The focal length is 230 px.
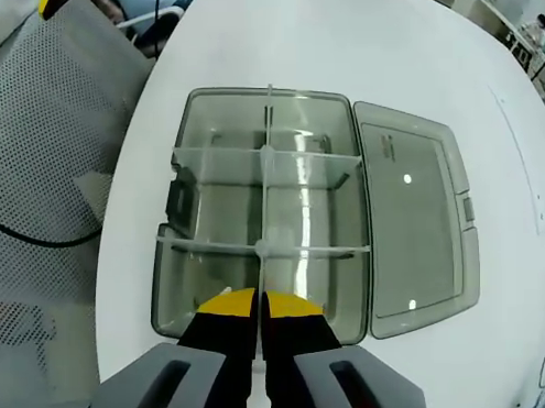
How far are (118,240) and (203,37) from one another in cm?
25.6

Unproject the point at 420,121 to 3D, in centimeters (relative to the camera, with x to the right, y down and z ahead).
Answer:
(13.0, -6.9, 16.5)

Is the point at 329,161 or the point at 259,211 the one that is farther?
the point at 259,211

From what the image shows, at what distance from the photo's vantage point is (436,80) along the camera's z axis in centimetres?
23.3

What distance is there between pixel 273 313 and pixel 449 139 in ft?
0.683

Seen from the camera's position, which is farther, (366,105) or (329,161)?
(366,105)

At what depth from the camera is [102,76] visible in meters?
0.162

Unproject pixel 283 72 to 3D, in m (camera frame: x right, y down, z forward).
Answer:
(0.013, -0.136, 0.213)

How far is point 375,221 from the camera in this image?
0.143 metres

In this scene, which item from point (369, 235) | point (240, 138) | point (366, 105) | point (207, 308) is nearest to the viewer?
point (207, 308)

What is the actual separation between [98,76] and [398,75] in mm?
340

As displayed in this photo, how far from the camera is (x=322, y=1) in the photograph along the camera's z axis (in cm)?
28.0

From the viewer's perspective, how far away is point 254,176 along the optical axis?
16.0 centimetres

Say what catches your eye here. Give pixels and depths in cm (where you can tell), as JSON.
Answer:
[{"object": "lengthwise divider", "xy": [265, 193]}, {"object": "open box", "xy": [209, 275], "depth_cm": 15.2}]

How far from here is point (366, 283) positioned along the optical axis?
11.7 centimetres

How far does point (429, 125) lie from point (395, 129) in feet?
0.138

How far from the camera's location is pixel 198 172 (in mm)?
153

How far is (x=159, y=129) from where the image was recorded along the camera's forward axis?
7.35 inches
